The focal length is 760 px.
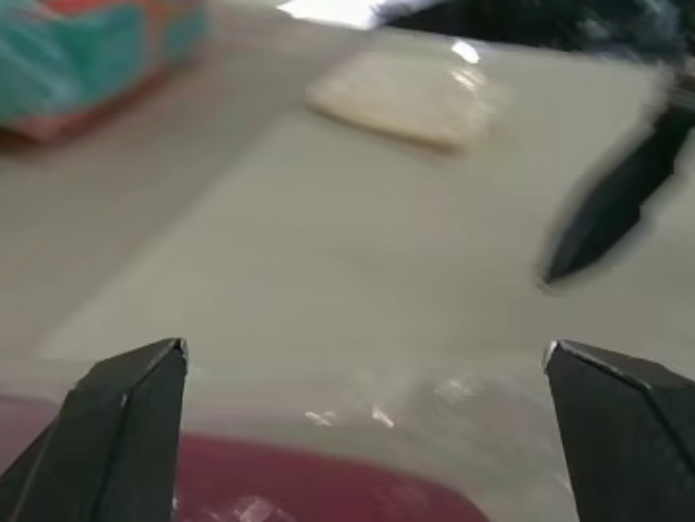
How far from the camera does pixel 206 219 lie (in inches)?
13.61

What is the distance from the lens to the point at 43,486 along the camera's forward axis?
0.211 ft

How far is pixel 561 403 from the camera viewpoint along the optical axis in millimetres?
99

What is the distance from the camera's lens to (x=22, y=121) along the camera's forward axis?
0.38 metres

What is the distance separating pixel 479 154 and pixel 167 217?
7.38 inches

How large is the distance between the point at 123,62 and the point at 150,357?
1.225 feet

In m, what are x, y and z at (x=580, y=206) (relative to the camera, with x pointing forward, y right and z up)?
(0.247, 0.074, 0.017)

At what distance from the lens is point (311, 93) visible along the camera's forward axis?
485 millimetres

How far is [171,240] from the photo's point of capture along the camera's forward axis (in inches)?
12.80

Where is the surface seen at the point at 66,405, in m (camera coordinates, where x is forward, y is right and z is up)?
(0.075, -0.029, -0.015)

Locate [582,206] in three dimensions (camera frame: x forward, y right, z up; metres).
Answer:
(0.247, 0.074, 0.017)

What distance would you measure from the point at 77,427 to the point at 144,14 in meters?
0.41

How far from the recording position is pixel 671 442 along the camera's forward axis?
7.2cm

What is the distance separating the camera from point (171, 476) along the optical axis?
3.44 inches

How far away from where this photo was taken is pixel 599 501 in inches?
3.35
